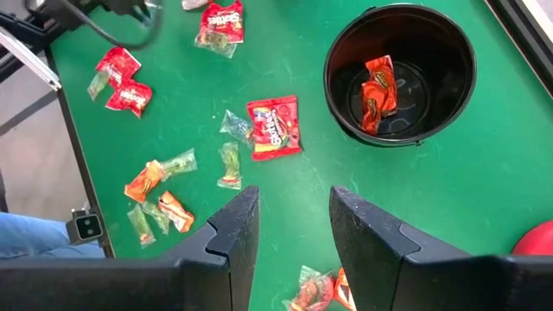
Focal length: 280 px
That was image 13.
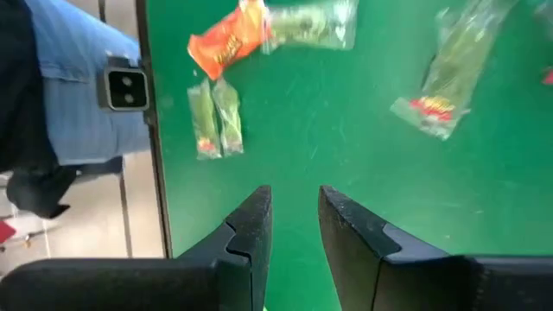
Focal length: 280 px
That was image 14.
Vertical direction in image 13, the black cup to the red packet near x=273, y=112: down.
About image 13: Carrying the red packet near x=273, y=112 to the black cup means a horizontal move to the right in the frame.
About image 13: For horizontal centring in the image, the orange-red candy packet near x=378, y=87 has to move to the left.
